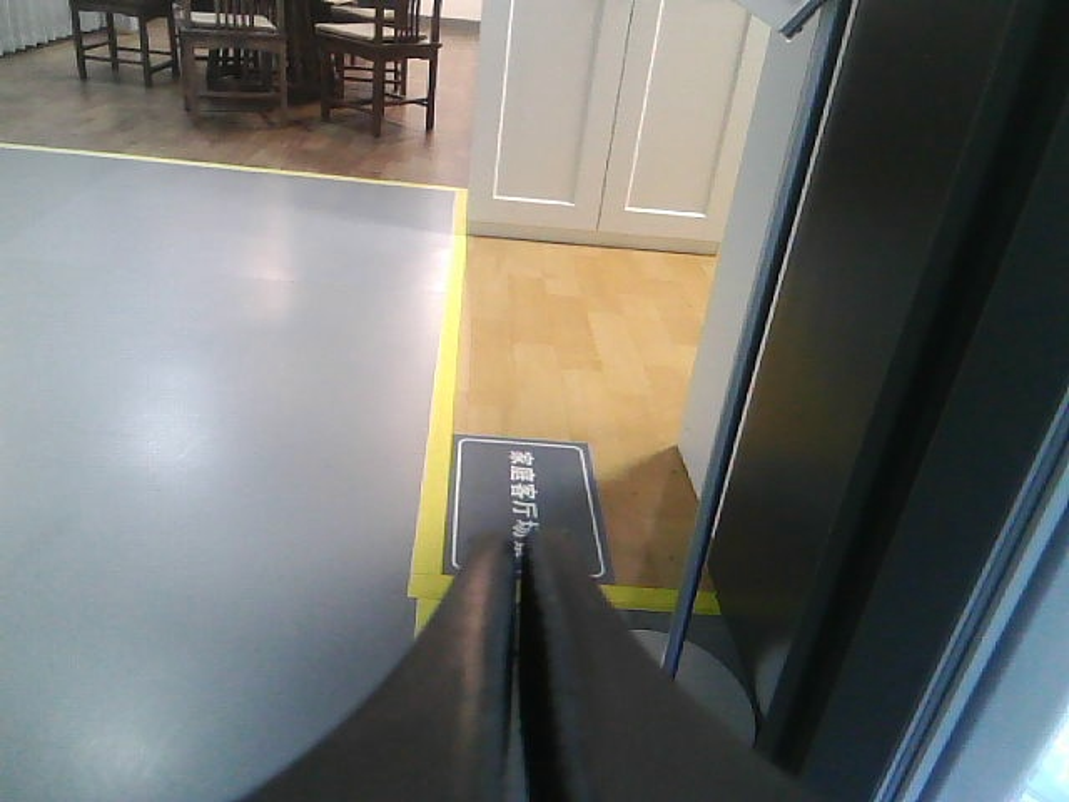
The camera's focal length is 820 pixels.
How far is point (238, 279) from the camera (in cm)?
247.8
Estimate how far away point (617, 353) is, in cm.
225.4
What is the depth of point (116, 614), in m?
1.317
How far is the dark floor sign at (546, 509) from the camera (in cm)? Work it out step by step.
True span ≈ 29.8 cm
Edges: (450, 503), (600, 513)
Span in pixels = sqrt((600 - 450)^2 + (513 - 503)^2) = 150 px
Distance = focal length * true span / span in pixels = 820 * 29.8 / 150 = 162.9 cm
